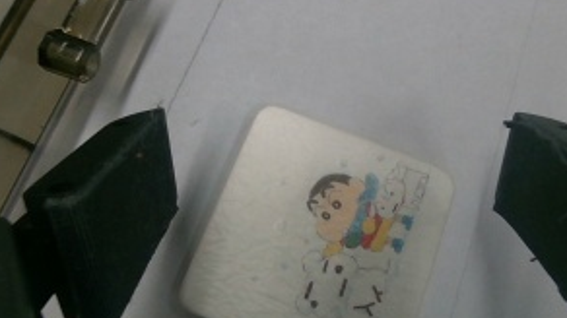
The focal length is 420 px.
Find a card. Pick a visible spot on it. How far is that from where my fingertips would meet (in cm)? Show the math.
Where the fingertips would meet: pixel (327, 156), depth ≈ 10.8 cm
Card: pixel (319, 241), depth ≈ 11.0 cm
Ahead = object depth − fingertip depth = 11.0 − 10.8 = 0.2 cm
Right of the fingertips ≈ -0.2 cm
Down from the fingertips ≈ 2.2 cm
Distance = √(ahead² + right² + down²) = √(0.2² + (-0.2)² + 2.2²) = 2.2 cm
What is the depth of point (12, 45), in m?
0.091
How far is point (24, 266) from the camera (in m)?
0.063
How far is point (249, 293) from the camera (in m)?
0.107
